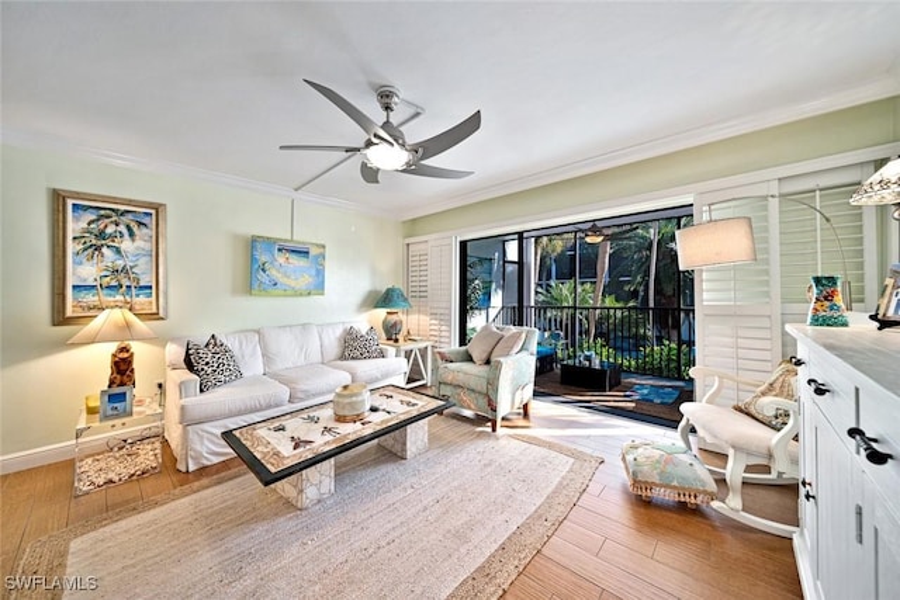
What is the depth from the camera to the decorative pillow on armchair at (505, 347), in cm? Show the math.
Opposite edges: (490, 360), (526, 331)
Real span across the line of sight ≈ 46.1 cm
Span in pixels = √((526 - 490)² + (360 - 331)²) = 46 px
Focal length ≈ 330 px
Distance from the camera = focal length · real span / span in pixels = 330 · 46.1 / 46 = 330.7 cm
